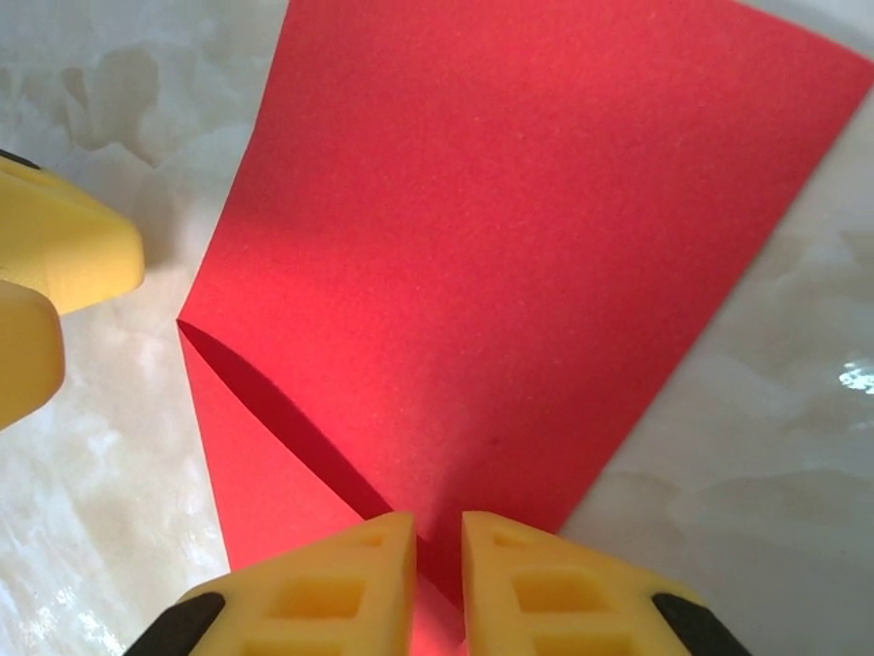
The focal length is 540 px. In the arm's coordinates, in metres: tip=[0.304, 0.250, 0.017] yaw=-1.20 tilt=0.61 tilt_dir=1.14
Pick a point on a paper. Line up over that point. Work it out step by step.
Paper: at (505, 233)
Where the gripper would land: (460, 520)
Gap right in the image ≈ 0.010 m
Gap up in the image ≈ 0.052 m
Image right, in the arm's axes = (cos(yaw), sin(yaw)) = (cos(-1.20), sin(-1.20)) = (0.362, -0.932)
Image up, in the arm's axes = (-sin(yaw), cos(yaw)) = (0.932, 0.362)
Move = gap right * image right + gap up * image up = 0.010 * (0.362, -0.932) + 0.052 * (0.932, 0.362) = (0.052, 0.010) m
Goal = tip + move = (0.304, 0.250) + (0.052, 0.010) = (0.356, 0.260) m
Distance to move = sqrt(0.052^2 + 0.010^2) = 0.053 m
Already lined up (within 0.02 m)? 0.053 >= 0.02, so no
